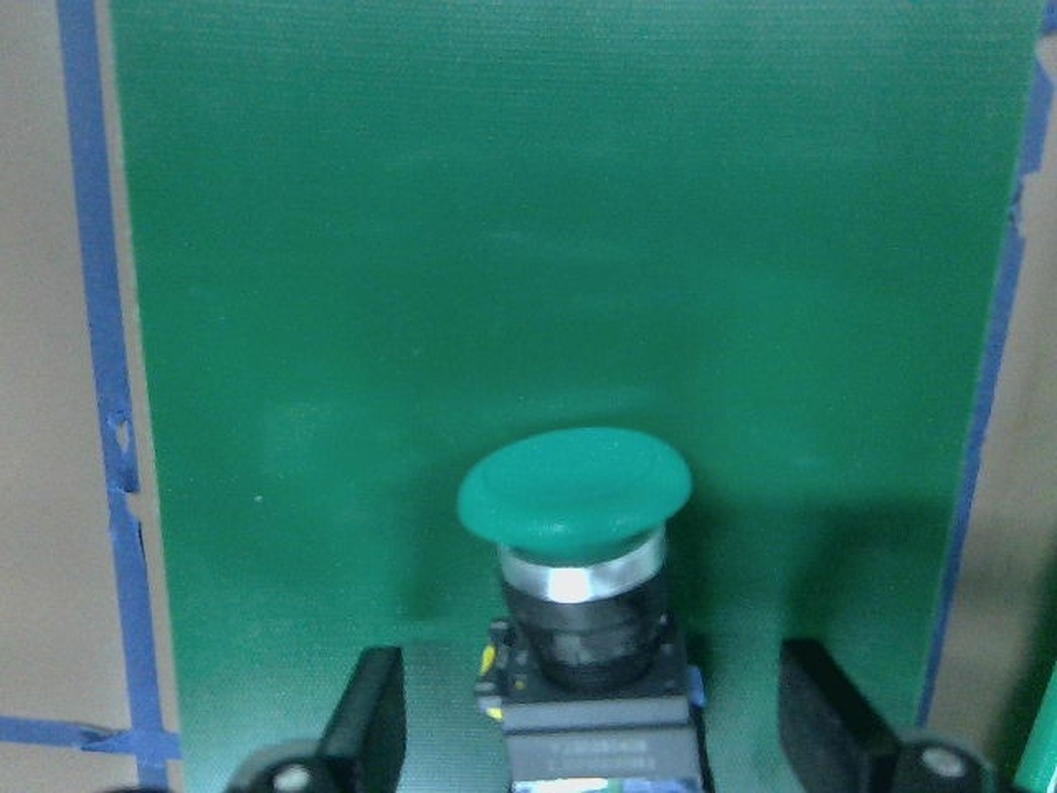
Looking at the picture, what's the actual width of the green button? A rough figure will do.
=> 47 mm.
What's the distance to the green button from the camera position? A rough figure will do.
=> 154 mm.
